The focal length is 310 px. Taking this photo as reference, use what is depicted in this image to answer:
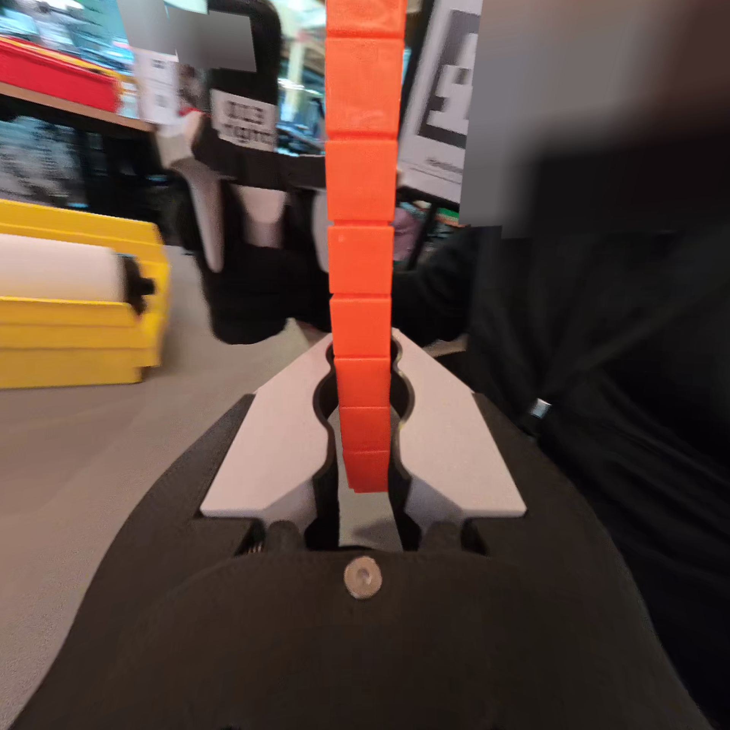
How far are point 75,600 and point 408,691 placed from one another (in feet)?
0.837

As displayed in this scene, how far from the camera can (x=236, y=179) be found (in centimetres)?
18.2

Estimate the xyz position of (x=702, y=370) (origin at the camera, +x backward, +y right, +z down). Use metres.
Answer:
(-0.205, 0.226, 0.003)

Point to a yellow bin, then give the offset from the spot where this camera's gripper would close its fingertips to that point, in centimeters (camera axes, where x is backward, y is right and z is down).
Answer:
(79, 340), offset (-11.4, -24.8, -0.6)

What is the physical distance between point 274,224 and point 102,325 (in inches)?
7.46

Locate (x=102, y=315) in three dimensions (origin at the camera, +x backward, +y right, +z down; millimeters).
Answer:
(-258, -221, -42)

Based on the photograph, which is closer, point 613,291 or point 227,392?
point 613,291

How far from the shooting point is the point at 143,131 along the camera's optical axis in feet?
4.112

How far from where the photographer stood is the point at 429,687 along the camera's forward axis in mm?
39

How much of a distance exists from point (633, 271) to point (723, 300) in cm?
6.0

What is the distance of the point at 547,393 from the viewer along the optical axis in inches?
10.48

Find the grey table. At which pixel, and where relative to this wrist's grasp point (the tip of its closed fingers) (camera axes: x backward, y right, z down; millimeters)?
[99,434], offset (-117, -233, 77)

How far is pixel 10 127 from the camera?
10.613 ft

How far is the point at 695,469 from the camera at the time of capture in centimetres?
20.7

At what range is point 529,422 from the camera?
0.856 ft

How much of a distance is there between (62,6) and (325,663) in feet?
13.083

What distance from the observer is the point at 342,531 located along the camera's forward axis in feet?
0.863

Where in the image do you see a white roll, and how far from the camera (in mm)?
(59, 268), 270 mm

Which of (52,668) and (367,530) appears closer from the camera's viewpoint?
(52,668)

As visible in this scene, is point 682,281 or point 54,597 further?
point 682,281
